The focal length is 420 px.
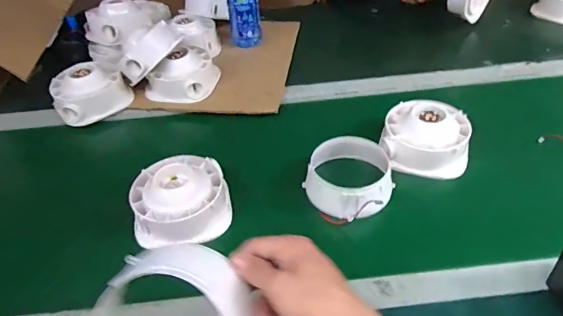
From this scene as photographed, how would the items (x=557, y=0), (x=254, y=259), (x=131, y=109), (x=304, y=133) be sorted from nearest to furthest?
1. (x=254, y=259)
2. (x=304, y=133)
3. (x=131, y=109)
4. (x=557, y=0)

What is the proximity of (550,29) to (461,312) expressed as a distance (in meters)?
0.815

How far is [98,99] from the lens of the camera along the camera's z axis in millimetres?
806

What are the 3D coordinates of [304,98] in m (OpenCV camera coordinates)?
(0.044, -0.113, 0.796)

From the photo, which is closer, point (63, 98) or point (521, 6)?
point (63, 98)

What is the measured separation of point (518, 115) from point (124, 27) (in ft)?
3.400

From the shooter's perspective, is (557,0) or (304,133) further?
(557,0)

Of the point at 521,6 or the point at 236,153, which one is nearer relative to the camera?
the point at 236,153

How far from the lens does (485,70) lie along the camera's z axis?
0.833 metres

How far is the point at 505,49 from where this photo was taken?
999 mm

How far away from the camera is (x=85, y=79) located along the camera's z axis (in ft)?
2.616

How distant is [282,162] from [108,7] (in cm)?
51.7

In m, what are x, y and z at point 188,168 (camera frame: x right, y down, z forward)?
(-0.137, 0.015, 0.618)

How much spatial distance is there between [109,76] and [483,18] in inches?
33.70

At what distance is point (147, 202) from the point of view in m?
0.578

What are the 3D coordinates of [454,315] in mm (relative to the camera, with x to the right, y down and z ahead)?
(195, 177, 469)

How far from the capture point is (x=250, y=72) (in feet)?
2.806

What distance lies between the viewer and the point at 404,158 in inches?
25.12

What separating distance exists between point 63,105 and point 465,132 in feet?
2.364

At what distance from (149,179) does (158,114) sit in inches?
10.96

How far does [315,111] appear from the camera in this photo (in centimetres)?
74.9

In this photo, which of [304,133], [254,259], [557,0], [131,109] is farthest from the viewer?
[557,0]

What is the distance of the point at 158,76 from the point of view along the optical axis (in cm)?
79.8
